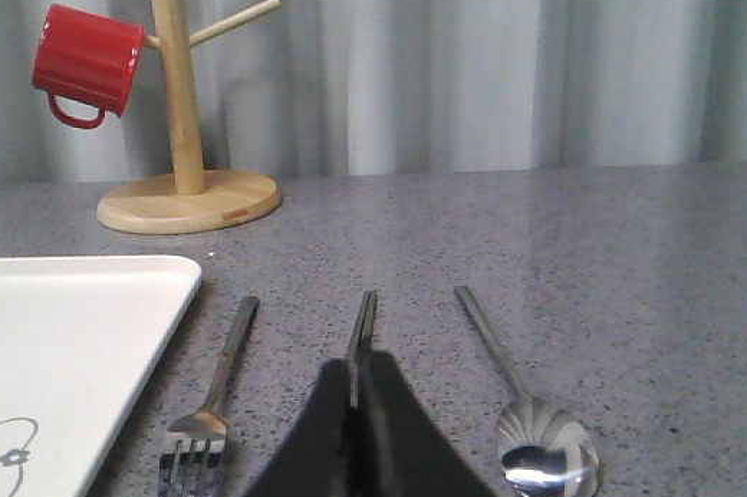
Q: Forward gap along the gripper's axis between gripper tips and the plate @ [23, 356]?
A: roughly 21.2cm
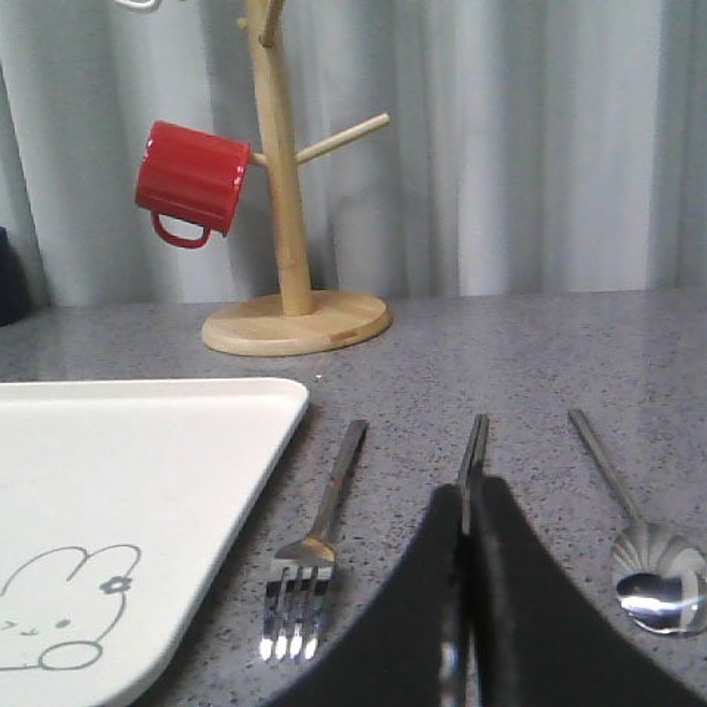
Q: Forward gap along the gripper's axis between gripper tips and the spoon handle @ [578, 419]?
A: roughly 27.0cm
